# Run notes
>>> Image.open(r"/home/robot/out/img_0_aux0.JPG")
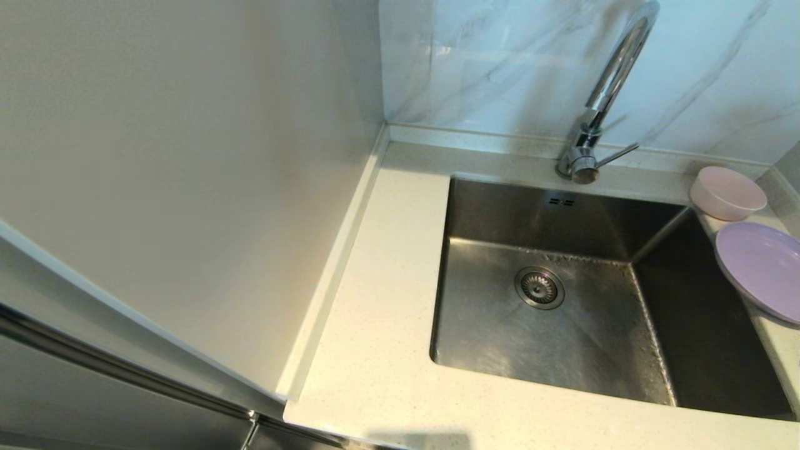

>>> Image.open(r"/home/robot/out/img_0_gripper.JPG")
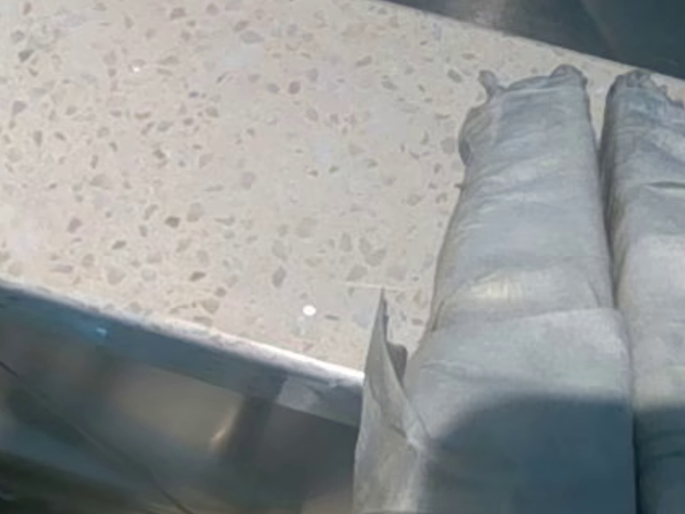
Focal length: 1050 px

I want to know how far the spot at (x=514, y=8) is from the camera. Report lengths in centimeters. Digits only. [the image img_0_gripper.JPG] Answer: 53.8
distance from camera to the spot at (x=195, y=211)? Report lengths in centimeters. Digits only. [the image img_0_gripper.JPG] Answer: 24.3
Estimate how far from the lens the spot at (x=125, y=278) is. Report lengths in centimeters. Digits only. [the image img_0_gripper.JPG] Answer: 23.8
